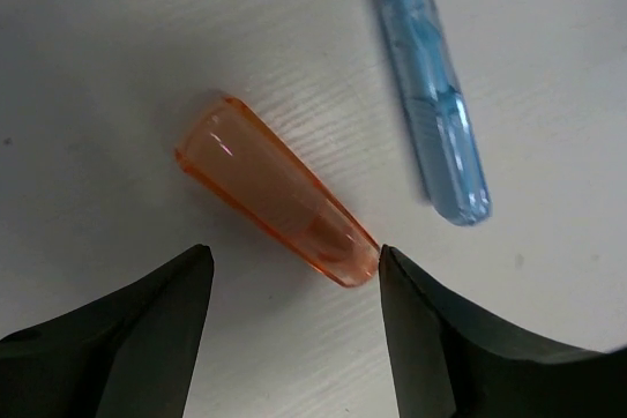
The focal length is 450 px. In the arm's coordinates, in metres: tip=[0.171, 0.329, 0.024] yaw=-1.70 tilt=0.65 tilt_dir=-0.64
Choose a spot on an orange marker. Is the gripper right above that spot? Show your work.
Orange marker: pixel (278, 193)
Going straight down, the gripper lands at: (290, 250)
Error right in the picture: about -0.005 m
Error up in the picture: about 0.022 m
Picture right, in the arm's axes = (cos(yaw), sin(yaw)) = (cos(-1.70), sin(-1.70)) = (-0.129, -0.992)
Picture up, in the arm's axes = (-sin(yaw), cos(yaw)) = (0.992, -0.129)
Move = error right * picture right + error up * picture up = -0.005 * (-0.129, -0.992) + 0.022 * (0.992, -0.129) = (0.022, 0.002) m
Goal = tip + move = (0.171, 0.329) + (0.022, 0.002) = (0.193, 0.331) m
Distance to move = sqrt(0.022^2 + 0.002^2) = 0.022 m
Lined up (within 0.02 m)? 0.022 >= 0.02, so no
